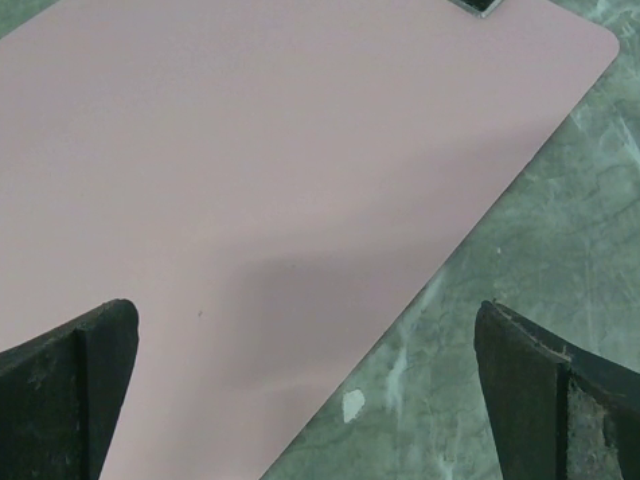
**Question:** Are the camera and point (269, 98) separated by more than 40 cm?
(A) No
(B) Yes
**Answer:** A

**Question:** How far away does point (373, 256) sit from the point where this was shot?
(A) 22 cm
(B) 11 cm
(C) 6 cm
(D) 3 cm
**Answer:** A

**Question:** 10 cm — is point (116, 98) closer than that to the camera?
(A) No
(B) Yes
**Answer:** A

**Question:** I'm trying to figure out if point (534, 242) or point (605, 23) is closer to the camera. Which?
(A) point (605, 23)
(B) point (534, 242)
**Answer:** B

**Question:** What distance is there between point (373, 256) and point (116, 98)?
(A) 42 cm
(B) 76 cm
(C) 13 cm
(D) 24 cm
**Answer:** C

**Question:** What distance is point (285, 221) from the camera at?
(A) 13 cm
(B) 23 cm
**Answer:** B

